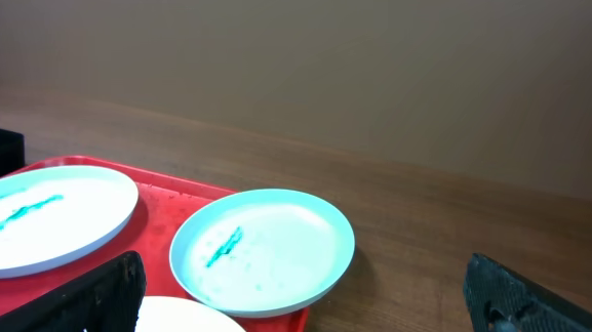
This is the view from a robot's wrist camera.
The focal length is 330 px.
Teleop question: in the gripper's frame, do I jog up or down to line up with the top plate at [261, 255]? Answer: It's down.
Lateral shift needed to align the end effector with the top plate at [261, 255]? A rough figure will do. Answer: Roughly 5 centimetres left.
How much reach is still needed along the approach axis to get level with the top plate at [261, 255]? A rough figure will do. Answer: Something like 19 centimetres.
